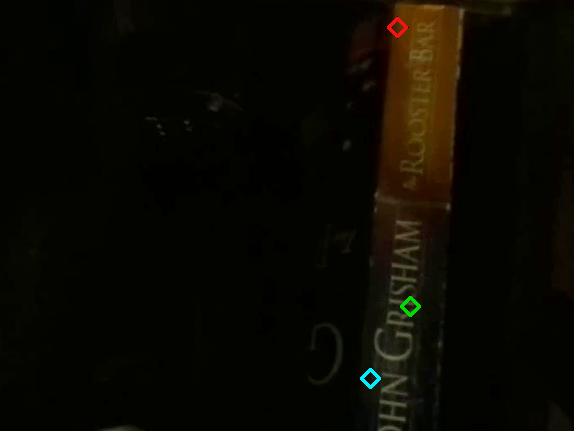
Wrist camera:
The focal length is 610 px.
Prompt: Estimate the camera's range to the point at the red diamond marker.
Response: 21.7 cm

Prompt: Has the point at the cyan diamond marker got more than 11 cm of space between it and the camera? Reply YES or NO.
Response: YES

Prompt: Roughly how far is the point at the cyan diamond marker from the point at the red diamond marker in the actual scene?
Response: 11.9 cm

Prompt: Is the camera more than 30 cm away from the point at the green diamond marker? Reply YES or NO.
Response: NO

